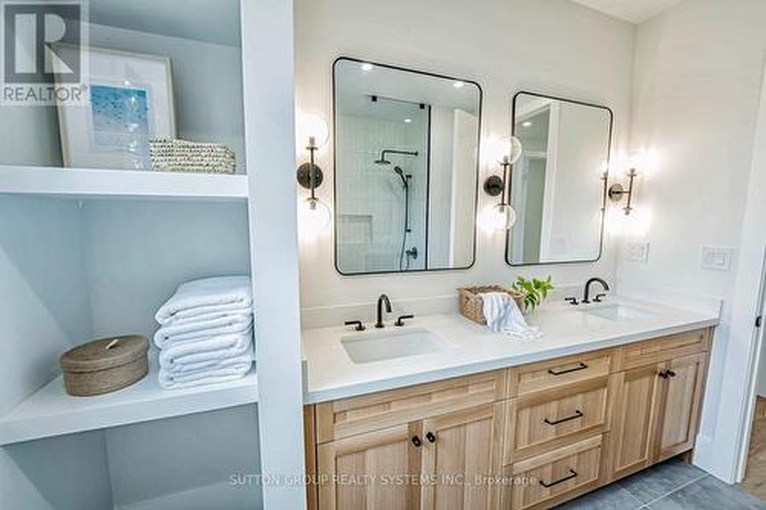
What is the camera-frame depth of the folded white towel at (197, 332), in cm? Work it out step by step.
Edge pixels: (153, 339), (252, 319)
Actual size across the line of sight ≈ 26.6 cm
Size in the image = √((252 − 153)² + (339 − 319)²) = 101 px
Focal length ≈ 320 px
Depth = focal length × actual size / size in the image = 320 × 26.6 / 101 = 84.3 cm
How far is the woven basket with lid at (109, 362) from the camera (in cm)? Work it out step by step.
Edge pixels: (61, 374), (148, 357)
Actual size across the line of sight ≈ 22.5 cm
Size in the image = √((148 − 61)² + (374 − 357)²) = 89 px
Depth = focal length × actual size / size in the image = 320 × 22.5 / 89 = 80.9 cm
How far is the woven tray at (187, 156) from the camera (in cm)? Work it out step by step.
Edge pixels: (149, 154), (236, 158)
Actual size across the line of sight ≈ 22.0 cm
Size in the image = √((236 − 149)² + (158 − 154)²) = 87 px
Depth = focal length × actual size / size in the image = 320 × 22.0 / 87 = 80.9 cm
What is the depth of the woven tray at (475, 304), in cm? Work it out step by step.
Edge pixels: (458, 306), (523, 302)
Actual size across the line of sight ≈ 34.4 cm
Size in the image = √((523 − 458)² + (306 − 302)²) = 65 px
Depth = focal length × actual size / size in the image = 320 × 34.4 / 65 = 169.4 cm
